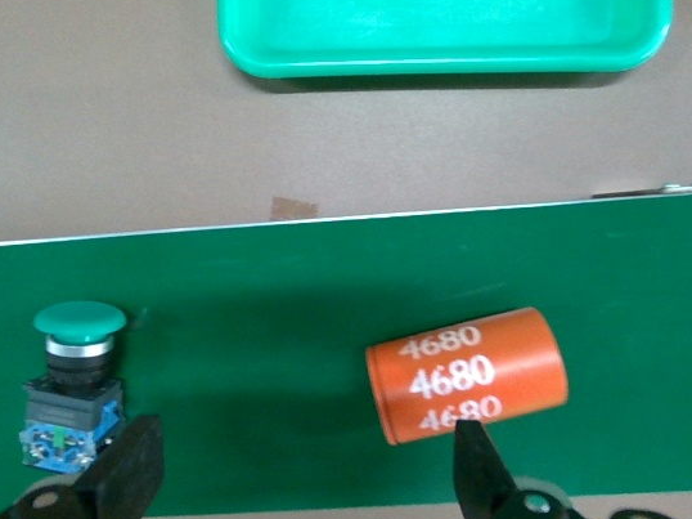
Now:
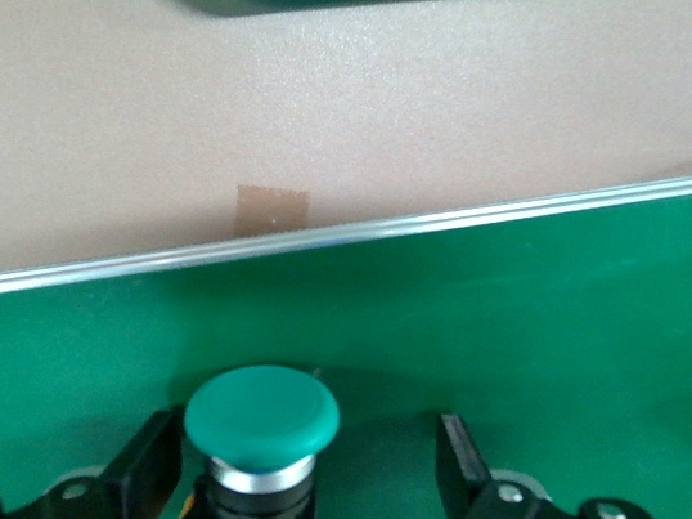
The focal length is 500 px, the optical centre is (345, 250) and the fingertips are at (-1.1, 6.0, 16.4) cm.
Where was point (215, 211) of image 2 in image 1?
[256, 212]
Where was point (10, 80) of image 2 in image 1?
[139, 122]
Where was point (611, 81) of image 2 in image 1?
[516, 146]
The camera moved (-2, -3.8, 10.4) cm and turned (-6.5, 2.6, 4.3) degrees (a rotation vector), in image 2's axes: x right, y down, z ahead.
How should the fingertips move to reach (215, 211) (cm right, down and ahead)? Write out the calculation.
Match in image 1: (256, 212)
Lens distortion: small
Corrected for the turn = (256, 212) rotated by (6.5, -2.6, -4.3) degrees = (226, 161)
Shift in y = 161 - 211 = -50 px
Pixels from centre = 161 - 250 = -89 px
Depth = (focal length · move down - pixels from centre · move ahead) / shift = (500 · (-3.8) - (-89) · 10.4) / (-50) = (-1900 - (-925.6)) / (-50) = -974.4 / (-50) = 19.5 cm
Right of the camera = (x - centre x) · depth / focal length = (215 - 345) · 19.5 / 500 = -5.1 cm
Down from the camera = (y - centre y) · depth / focal length = (211 - 250) · 19.5 / 500 = -1.5 cm
Offset = (right, down, depth) - fingertips = (-5.1, -1.5, 19.5) - (-1.1, 6.0, 16.4) = (-4.0, -7.5, 3.1) cm
Is that point where the fingertips would close? no
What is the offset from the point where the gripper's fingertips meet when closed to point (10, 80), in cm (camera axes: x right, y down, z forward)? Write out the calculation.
Match in image 1: (139, 122)
Lens distortion: small
Corrected for the turn = (139, 122) rotated by (6.5, -2.6, -4.3) degrees = (92, 74)
Shift in x = 92 - 10 = 82 px
Pixels from centre = 92 - 345 = -253 px
Depth = (focal length · move right - pixels from centre · move ahead) / shift = (500 · (-2) - (-253) · 10.4) / 82 = (-1000 - (-2631.2)) / 82 = 1631.2 / 82 = 19.9 cm
Right of the camera ≈ -13.5 cm
Down from the camera ≈ -6.9 cm
Offset = (right, down, depth) - fingertips = (-13.5, -6.9, 19.9) - (-1.1, 6.0, 16.4) = (-12.4, -12.9, 3.5) cm
Is that point where the fingertips would close? no
